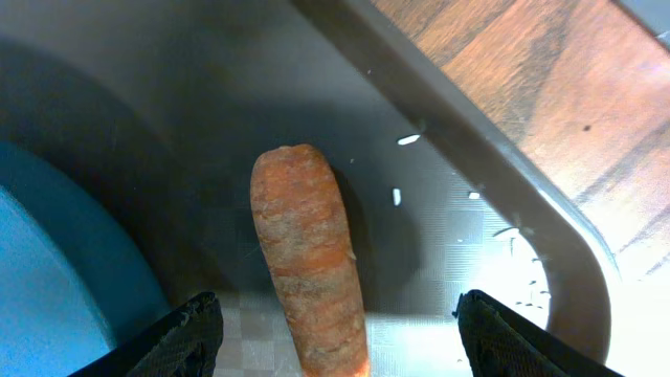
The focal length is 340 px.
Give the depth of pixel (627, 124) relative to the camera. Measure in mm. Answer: Approx. 106 mm.
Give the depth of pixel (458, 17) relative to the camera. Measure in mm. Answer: Approx. 108 mm.
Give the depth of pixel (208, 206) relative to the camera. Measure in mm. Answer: Approx. 123 mm.
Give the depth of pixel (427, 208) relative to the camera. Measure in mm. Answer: Approx. 115 mm.
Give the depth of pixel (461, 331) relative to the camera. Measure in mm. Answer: Approx. 89 mm.
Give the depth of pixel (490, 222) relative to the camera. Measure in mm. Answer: Approx. 113 mm.
